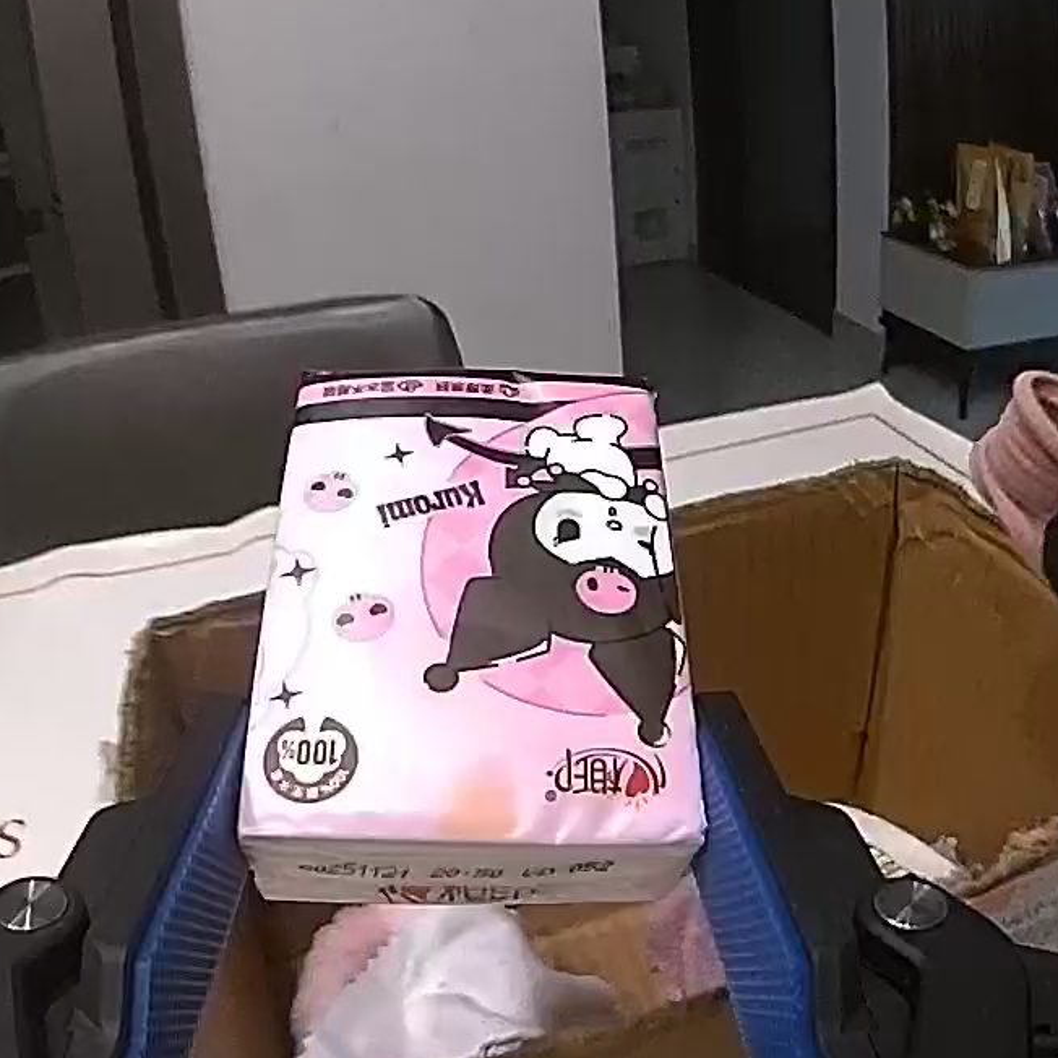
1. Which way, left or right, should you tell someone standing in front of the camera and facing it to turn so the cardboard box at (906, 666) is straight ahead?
Left.
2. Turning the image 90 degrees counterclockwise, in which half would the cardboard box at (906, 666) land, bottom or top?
Top.
